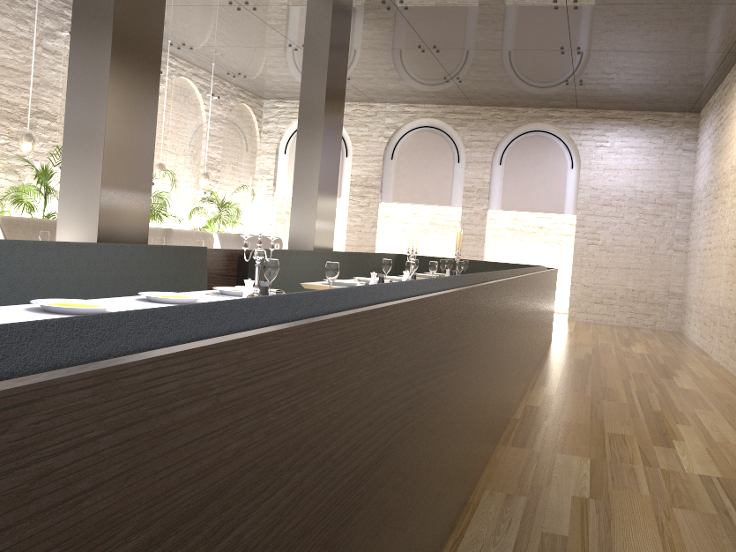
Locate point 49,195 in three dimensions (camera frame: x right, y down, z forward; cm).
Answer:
(-362, -92, 891)

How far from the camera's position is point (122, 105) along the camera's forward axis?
205 inches

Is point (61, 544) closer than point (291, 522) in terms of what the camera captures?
Yes

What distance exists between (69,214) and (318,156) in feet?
13.6

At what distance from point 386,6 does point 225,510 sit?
340 inches

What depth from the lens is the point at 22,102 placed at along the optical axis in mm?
9258

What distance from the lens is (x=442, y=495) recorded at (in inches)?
111

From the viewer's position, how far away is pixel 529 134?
1456 centimetres

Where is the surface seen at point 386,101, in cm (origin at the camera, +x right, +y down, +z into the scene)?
(36, -336, 1502)

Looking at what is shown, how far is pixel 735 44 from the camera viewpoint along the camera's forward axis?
9317mm

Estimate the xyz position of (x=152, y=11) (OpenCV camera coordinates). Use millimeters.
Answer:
(-1499, -1840, 5426)

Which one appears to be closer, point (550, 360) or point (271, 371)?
point (271, 371)

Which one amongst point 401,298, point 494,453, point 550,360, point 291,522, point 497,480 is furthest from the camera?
point 550,360

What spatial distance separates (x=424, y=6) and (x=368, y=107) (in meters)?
6.46

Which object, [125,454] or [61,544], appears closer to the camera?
[61,544]

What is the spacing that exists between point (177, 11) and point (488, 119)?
669cm

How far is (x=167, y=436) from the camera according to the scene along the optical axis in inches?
35.3

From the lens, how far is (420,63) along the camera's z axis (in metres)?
11.7

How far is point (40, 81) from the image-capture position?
951 cm

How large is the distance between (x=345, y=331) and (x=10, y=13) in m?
9.01

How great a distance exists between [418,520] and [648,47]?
29.1 ft

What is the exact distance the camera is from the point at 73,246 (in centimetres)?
414

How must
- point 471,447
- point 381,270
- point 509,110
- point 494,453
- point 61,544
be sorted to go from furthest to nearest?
point 509,110, point 381,270, point 494,453, point 471,447, point 61,544
